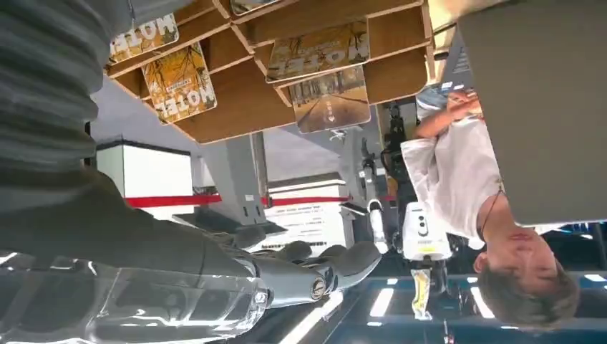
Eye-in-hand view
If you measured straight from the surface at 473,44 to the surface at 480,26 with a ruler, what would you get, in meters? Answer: Best guess: 0.029 meters.
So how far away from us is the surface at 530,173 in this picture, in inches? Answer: 10.5 inches or so.
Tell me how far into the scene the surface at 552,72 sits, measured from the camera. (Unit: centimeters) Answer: 29.9 centimeters.
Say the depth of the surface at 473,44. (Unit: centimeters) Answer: Around 34.0 centimeters.
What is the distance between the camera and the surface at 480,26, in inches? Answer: Its depth is about 13.7 inches.
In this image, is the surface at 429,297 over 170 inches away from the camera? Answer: no
